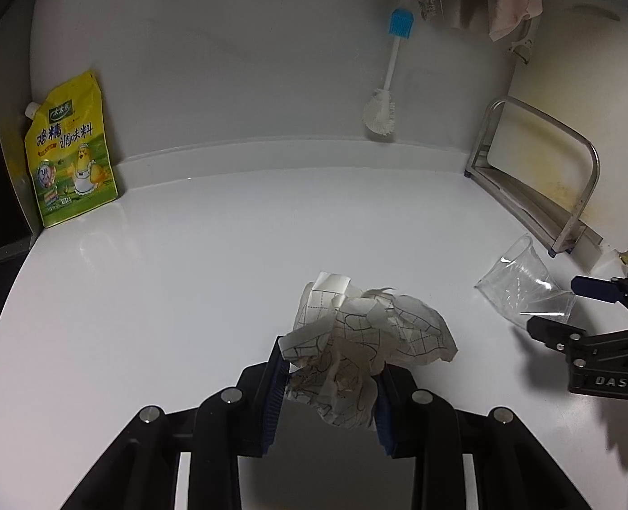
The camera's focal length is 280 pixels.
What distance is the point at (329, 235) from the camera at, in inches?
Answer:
9.9 inches
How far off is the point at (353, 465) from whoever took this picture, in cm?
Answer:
11.1 centimeters
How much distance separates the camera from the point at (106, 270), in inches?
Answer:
7.7 inches
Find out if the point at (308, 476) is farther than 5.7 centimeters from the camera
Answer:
yes
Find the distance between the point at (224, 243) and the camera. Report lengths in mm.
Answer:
231 millimeters
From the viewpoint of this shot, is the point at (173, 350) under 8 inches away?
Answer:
yes
